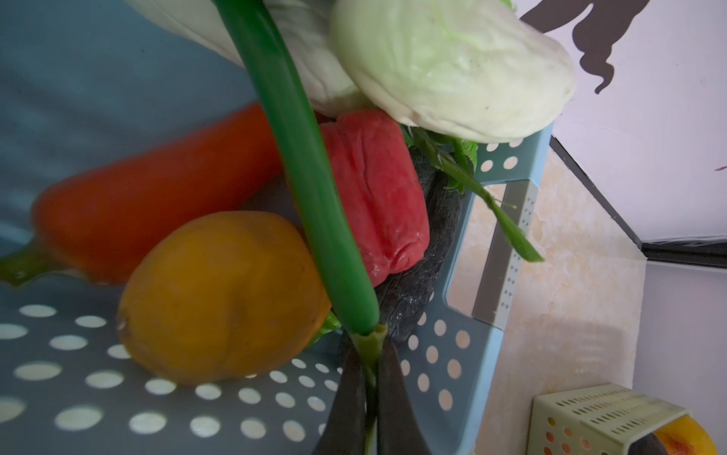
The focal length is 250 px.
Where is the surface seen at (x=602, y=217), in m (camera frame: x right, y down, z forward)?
(0.378, 0.001, 0.408)

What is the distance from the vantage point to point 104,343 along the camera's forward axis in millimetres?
89

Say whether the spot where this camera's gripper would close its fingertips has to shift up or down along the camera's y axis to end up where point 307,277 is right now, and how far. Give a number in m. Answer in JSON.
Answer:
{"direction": "up", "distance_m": 0.030}

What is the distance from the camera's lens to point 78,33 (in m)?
0.110

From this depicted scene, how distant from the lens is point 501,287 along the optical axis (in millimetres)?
135

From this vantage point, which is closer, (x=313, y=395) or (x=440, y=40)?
(x=440, y=40)

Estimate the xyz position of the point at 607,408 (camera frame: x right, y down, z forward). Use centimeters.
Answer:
(28.6, 21.4, 30.2)

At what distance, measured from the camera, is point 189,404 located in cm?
8.1

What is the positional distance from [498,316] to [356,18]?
0.455 ft

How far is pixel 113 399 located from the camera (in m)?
0.072

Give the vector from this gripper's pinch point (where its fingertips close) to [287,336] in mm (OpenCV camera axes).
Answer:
(-27, -12, -5)

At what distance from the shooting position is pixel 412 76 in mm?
83

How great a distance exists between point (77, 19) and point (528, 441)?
49.2 cm

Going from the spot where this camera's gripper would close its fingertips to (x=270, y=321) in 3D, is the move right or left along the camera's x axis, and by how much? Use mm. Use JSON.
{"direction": "left", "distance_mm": 32}

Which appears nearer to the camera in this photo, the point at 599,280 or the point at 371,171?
the point at 371,171

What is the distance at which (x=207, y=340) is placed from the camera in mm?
74

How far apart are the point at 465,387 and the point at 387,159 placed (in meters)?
0.114

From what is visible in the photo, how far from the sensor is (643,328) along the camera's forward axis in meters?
0.529

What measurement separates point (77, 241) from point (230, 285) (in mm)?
57

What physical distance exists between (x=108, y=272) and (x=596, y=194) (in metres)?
0.594

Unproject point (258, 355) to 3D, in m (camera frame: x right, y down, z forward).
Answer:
(-0.036, 0.043, 0.084)

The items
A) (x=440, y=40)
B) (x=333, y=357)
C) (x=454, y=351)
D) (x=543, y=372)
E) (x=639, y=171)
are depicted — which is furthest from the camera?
(x=639, y=171)

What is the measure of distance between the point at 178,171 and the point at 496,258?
15.9cm

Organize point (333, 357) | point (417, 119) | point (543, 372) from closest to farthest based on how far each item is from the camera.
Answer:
point (417, 119) < point (333, 357) < point (543, 372)

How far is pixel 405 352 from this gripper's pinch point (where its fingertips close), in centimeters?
7.7

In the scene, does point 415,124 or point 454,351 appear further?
point 454,351

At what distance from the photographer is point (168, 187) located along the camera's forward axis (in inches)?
3.91
